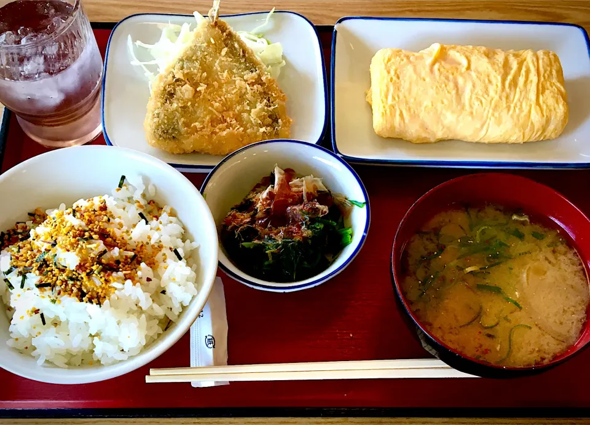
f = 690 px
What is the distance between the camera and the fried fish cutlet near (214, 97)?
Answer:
44.9 centimetres.
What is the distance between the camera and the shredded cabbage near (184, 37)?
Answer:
48.1 centimetres.
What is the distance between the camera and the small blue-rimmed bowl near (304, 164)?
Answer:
42.6 centimetres.
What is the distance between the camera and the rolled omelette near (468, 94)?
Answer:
46.2 centimetres.
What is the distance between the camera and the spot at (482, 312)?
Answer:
37.9 centimetres.
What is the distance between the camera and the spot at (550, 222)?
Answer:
39.7 centimetres.
